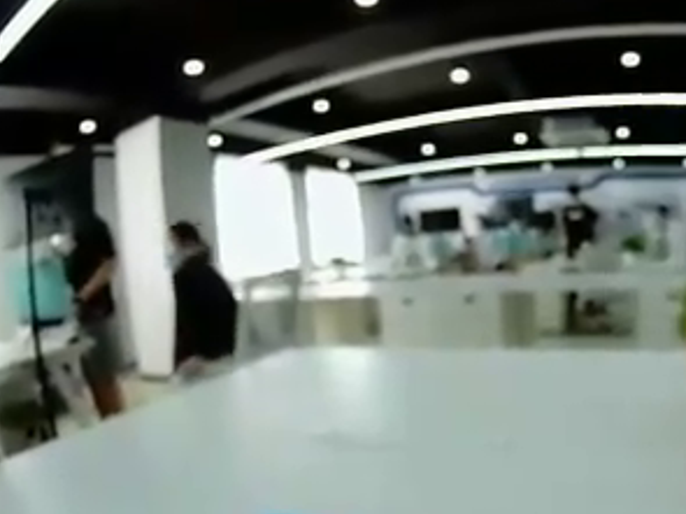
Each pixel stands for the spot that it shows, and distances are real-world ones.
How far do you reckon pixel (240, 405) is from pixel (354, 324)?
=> 2.63 m
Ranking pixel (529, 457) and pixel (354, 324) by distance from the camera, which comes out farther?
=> Pixel (354, 324)
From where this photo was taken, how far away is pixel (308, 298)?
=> 3.57 m
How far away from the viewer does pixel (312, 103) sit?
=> 4.88 m
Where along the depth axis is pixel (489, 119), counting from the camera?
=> 5.00 m
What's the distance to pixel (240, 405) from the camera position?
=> 0.89 m
